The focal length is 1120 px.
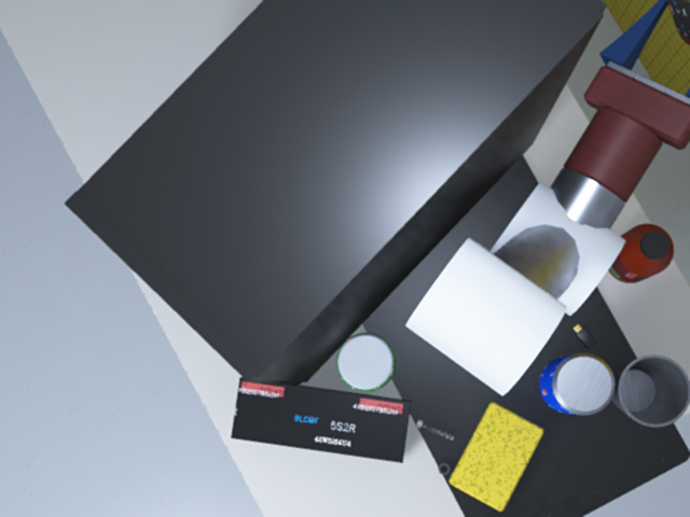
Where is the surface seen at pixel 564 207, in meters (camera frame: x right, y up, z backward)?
(0.207, 0.048, -1.059)

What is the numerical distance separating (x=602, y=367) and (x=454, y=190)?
327mm

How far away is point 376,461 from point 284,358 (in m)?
0.45

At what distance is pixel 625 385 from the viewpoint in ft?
4.30

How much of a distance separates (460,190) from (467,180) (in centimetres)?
2.3

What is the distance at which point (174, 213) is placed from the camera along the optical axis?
0.88 metres

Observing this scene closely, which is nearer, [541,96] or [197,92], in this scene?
[197,92]

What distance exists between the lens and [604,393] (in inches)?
47.04

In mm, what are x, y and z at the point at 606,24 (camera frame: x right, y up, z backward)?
(468, 419, -2007)

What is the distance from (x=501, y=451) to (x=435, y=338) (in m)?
0.42

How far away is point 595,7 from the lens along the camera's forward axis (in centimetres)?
88.3

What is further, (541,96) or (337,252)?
(541,96)

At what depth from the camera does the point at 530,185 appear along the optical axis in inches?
53.04

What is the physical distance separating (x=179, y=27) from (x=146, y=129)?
21.19 inches

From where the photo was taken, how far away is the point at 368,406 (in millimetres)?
1264

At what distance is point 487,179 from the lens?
1.20 metres

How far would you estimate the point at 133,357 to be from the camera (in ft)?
6.49

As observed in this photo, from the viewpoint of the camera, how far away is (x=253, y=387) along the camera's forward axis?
127.2 cm

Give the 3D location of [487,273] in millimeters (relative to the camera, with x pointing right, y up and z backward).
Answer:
(115, -12, -900)

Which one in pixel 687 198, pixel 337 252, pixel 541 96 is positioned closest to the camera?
pixel 337 252

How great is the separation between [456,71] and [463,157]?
2.73 inches

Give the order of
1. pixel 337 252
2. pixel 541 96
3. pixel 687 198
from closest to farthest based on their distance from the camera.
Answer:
1. pixel 337 252
2. pixel 541 96
3. pixel 687 198

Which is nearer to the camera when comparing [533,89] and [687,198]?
[533,89]
